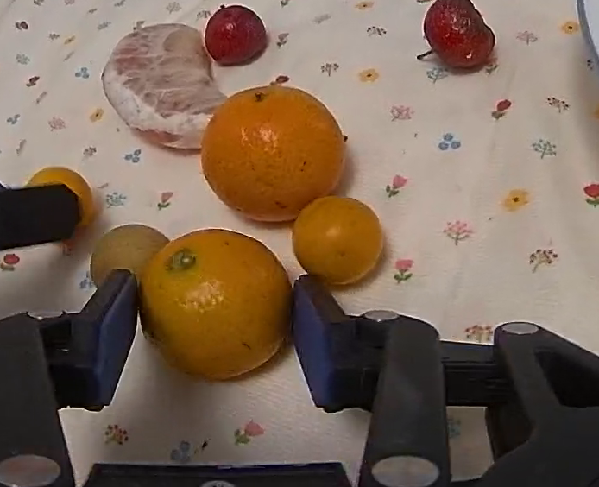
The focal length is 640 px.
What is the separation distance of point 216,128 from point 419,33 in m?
0.100

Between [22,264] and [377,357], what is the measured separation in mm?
163

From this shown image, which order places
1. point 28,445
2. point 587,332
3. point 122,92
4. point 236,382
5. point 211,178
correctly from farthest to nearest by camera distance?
point 122,92
point 211,178
point 236,382
point 587,332
point 28,445

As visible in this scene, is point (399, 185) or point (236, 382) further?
point (399, 185)

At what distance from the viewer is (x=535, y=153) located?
187mm

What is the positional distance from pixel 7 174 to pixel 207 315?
0.168m

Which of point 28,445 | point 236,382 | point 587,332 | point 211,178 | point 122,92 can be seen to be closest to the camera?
point 28,445

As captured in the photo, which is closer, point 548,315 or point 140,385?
point 548,315

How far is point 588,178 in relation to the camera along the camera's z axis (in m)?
0.176

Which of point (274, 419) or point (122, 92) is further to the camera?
point (122, 92)

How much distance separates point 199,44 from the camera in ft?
0.872

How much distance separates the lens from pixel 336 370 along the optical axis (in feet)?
0.331

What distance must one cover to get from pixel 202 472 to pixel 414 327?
0.157 ft

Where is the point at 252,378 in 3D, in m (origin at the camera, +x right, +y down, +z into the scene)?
(-0.012, 0.036, 0.170)

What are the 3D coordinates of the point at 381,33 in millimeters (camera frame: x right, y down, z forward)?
(34, -82, 246)

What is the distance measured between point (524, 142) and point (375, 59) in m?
0.072

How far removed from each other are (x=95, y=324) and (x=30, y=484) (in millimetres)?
52

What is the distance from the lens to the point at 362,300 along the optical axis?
0.177 meters

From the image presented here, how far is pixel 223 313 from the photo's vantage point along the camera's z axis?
134 mm

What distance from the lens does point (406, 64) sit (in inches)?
9.06

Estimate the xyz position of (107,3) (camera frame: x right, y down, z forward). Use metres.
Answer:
(-0.106, -0.133, 0.330)

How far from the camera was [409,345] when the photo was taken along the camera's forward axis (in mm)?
93

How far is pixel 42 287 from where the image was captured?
0.688 ft
